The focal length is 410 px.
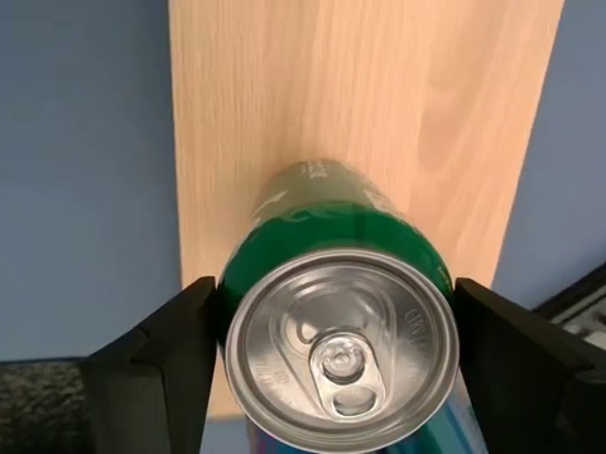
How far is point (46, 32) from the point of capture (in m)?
0.19

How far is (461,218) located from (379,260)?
0.604 feet

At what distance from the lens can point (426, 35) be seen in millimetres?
204

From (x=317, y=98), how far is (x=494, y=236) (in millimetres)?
147

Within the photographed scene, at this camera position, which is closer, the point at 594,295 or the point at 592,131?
the point at 592,131

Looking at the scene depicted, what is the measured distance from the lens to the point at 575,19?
0.26m

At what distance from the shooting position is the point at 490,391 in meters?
0.08

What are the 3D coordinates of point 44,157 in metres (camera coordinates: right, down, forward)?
(-0.133, -0.036, 0.208)

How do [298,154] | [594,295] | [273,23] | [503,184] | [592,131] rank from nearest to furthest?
[273,23] → [298,154] → [503,184] → [592,131] → [594,295]

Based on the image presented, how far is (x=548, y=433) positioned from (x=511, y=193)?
211 mm

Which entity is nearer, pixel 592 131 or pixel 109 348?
pixel 109 348

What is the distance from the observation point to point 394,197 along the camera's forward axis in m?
0.23

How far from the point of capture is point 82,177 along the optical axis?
216mm

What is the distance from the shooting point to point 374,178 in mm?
225

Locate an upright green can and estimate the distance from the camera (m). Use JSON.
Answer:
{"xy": [336, 314], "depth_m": 0.089}

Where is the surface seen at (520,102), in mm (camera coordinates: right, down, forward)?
(123, -70, 231)

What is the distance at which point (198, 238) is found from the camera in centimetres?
21.2

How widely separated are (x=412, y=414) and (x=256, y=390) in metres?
0.04
